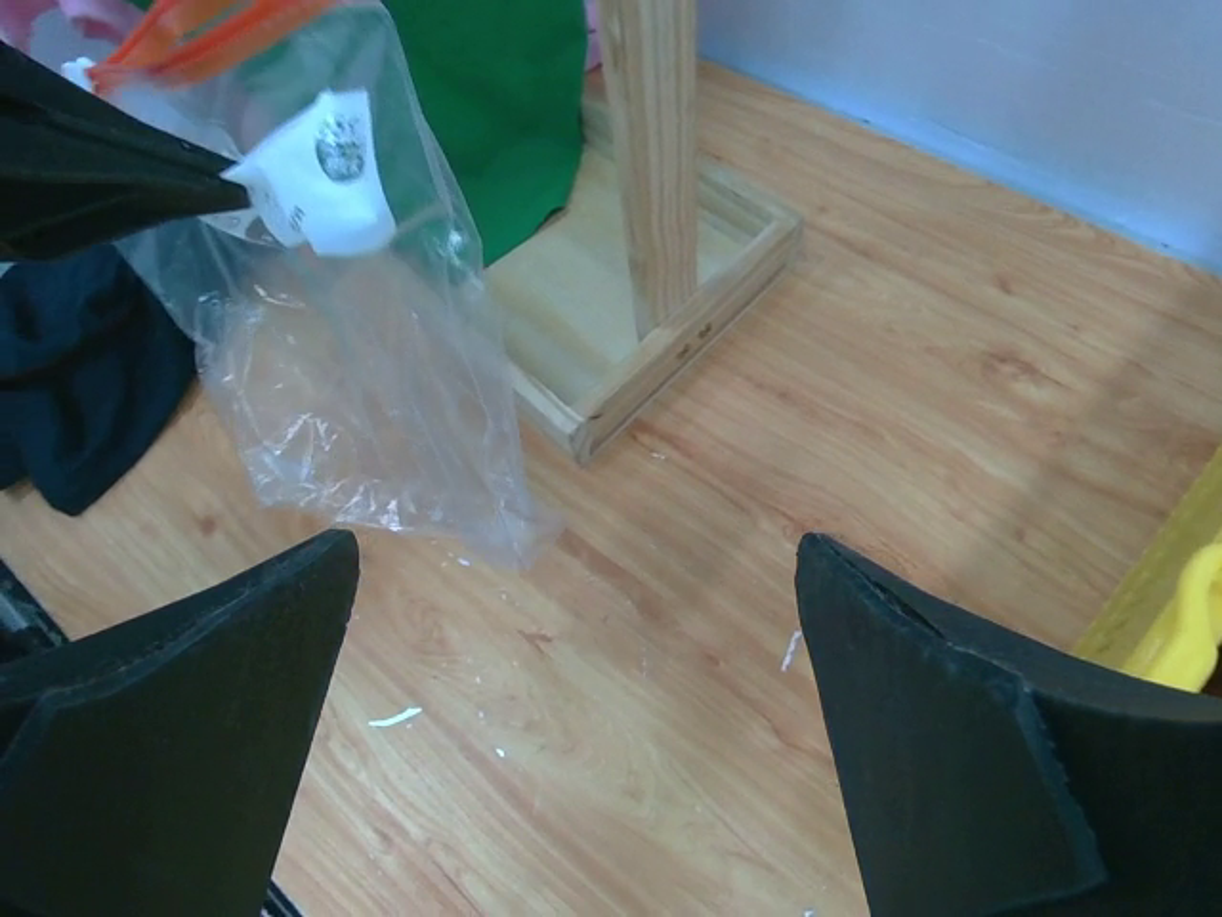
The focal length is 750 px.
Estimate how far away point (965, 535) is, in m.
0.475
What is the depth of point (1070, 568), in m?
0.459
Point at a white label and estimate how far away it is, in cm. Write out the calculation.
Position in the image: (312, 176)
Edges: (286, 123), (385, 244)
Span in pixels = sqrt((385 - 286)^2 + (244 - 123)^2) = 156 px
True span ≈ 5.1 cm
Depth = focal length * true span / span in pixels = 750 * 5.1 / 156 = 24.5 cm
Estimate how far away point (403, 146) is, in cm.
23.6
